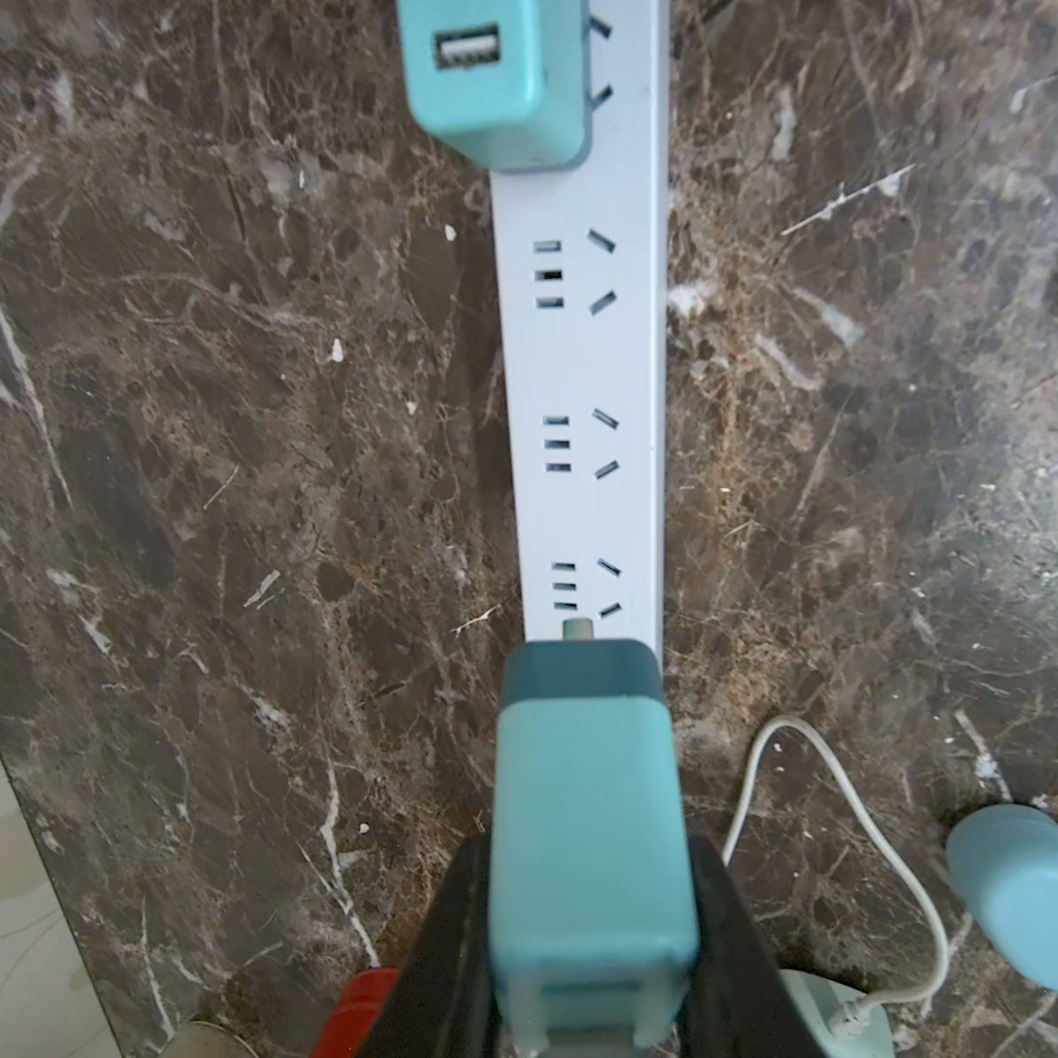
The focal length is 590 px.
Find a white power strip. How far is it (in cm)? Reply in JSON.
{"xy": [578, 222], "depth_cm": 14.9}
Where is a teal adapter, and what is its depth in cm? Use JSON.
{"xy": [496, 56], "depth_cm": 10.1}
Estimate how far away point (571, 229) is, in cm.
15.0
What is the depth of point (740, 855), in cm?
24.3
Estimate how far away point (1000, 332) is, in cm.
16.5
